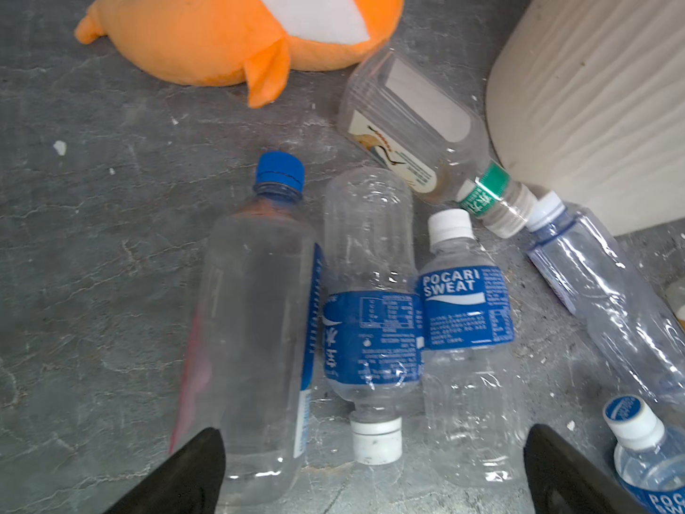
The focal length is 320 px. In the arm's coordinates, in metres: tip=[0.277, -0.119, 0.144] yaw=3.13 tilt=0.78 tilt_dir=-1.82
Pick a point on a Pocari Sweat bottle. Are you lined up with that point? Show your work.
Pocari Sweat bottle: at (371, 318)
Where the gripper would land if lowered vertically: (330, 403)
Gap right in the image ≈ 0.014 m
Gap up in the image ≈ 0.046 m
Image right, in the arm's axes = (cos(yaw), sin(yaw)) = (cos(3.13), sin(3.13)) = (-1.000, 0.012)
Image up, in the arm's axes = (-sin(yaw), cos(yaw)) = (-0.012, -1.000)
Move = gap right × image right + gap up × image up = 0.014 × (-1.000, 0.012) + 0.046 × (-0.012, -1.000) = (-0.015, -0.046) m
Target = tip + move = (0.277, -0.119) + (-0.015, -0.046) = (0.262, -0.165) m
Distance to move = √((-0.015)² + (-0.046)²) = 0.048 m
Lined up (within 0.02 m)? 0.048 ≥ 0.02, so no
